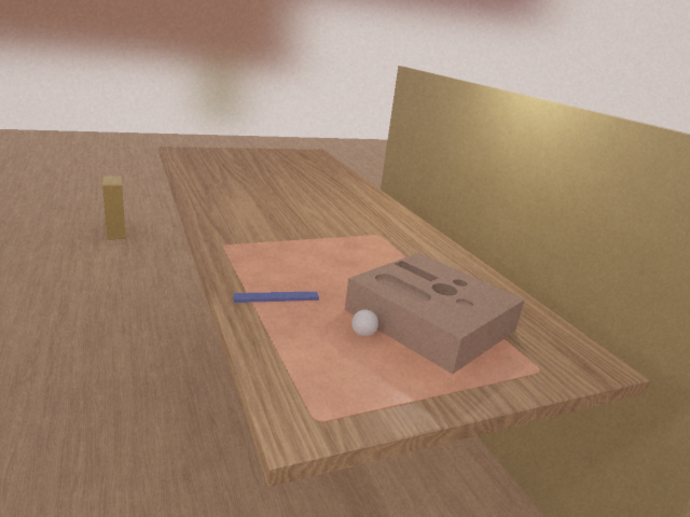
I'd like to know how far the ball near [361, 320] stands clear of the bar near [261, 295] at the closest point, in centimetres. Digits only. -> 10
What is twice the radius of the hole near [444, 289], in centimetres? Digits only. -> 4
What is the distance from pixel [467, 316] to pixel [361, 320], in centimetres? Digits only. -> 15
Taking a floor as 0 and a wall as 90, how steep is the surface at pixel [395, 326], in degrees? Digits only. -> 90
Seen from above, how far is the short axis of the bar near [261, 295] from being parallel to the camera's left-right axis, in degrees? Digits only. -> 73
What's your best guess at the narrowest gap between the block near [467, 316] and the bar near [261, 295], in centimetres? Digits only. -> 5
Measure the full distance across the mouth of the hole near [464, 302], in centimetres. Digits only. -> 3
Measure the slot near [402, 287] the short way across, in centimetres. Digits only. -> 4
